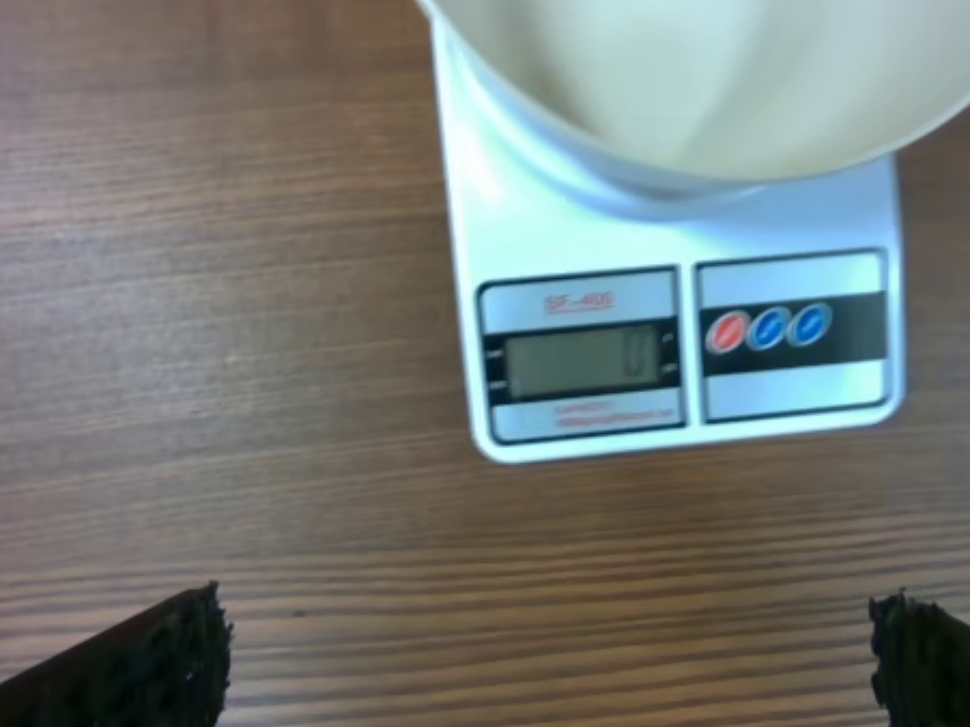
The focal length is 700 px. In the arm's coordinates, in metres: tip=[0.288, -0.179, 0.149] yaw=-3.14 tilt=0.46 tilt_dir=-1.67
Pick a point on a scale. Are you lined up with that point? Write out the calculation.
Scale: pixel (687, 364)
Going straight down, the gripper lands at: (541, 481)
Offset right in the image ≈ 0.048 m
Offset up in the image ≈ 0.043 m
Image right, in the arm's axes = (cos(yaw), sin(yaw)) = (cos(-3.14), sin(-3.14)) = (-1.000, -0.002)
Image up, in the arm's axes = (-sin(yaw), cos(yaw)) = (0.002, -1.000)
Move = offset right · image right + offset up · image up = 0.048 · (-1.000, -0.002) + 0.043 · (0.002, -1.000) = (-0.048, -0.043) m
Goal = tip + move = (0.288, -0.179) + (-0.048, -0.043) = (0.240, -0.222) m
Distance to move = √((-0.048)² + (-0.043)²) = 0.064 m
Lined up (within 0.02 m)? 0.064 ≥ 0.02, so no
